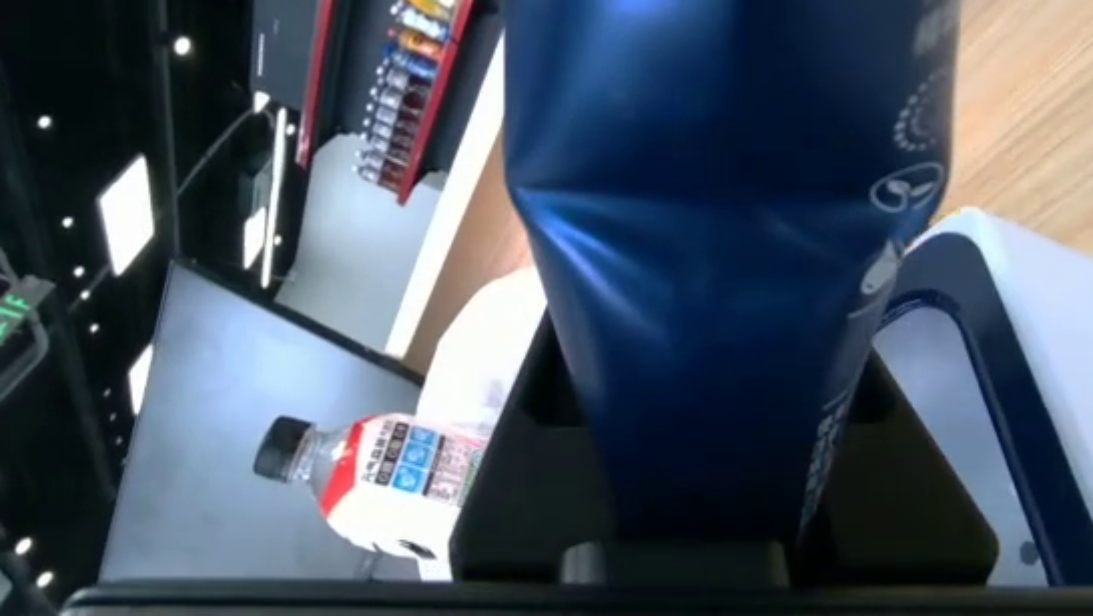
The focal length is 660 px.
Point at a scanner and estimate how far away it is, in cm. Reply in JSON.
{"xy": [1081, 396], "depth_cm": 12.0}
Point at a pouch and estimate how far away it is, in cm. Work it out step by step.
Location: (720, 193)
Endpoints: (520, 213), (931, 213)
Apparent size = 931 − 520 = 411 px
Real size ≈ 3.3 cm
Depth = focal length × real size ÷ apparent size = 660 × 3.3 ÷ 411 = 5.3 cm
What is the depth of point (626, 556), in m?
0.065
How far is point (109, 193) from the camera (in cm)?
354.8
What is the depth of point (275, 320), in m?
0.600
